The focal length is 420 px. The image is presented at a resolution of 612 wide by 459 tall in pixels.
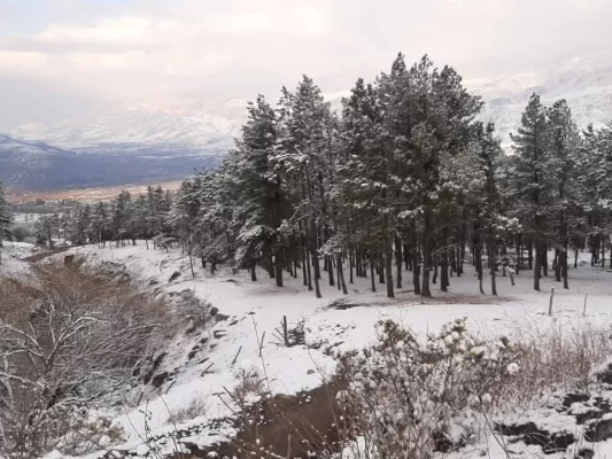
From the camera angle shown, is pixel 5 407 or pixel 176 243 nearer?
pixel 5 407

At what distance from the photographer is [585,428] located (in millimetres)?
4315

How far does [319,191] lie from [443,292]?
436 inches

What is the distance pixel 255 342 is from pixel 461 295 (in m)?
14.4

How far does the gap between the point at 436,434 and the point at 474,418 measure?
52 cm

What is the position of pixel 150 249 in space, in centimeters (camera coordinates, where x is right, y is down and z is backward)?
(-2782, 360, -7593)

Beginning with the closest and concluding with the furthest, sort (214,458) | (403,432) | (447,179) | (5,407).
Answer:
(403,432), (214,458), (5,407), (447,179)

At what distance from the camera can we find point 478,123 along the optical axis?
25.9 m

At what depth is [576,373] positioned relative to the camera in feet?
18.9

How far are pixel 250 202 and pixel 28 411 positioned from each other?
73.7 feet

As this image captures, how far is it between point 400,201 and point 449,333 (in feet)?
63.2

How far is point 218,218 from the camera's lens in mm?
38399

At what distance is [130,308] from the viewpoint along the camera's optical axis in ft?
87.8

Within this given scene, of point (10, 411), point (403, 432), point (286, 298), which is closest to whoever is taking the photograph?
point (403, 432)

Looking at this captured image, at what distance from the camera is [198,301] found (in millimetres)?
30375

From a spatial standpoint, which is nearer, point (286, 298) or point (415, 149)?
point (415, 149)

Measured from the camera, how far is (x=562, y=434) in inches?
175

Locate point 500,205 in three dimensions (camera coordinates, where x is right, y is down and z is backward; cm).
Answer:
(1291, -157, -2735)

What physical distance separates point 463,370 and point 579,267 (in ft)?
152

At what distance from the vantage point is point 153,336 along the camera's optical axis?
26098 millimetres

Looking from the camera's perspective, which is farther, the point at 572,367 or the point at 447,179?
the point at 447,179

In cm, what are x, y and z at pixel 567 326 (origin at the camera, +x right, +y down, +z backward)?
(1016, 376, -1587)

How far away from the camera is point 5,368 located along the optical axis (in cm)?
1254
